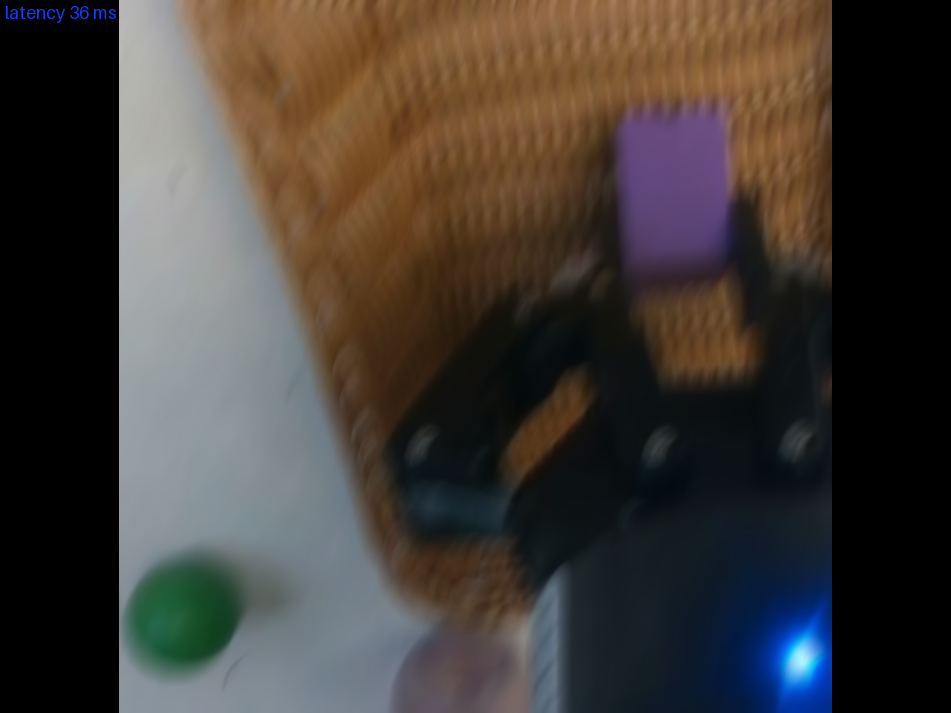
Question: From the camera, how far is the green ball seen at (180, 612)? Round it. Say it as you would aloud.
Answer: fourteen inches

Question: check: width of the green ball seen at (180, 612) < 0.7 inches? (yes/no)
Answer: no

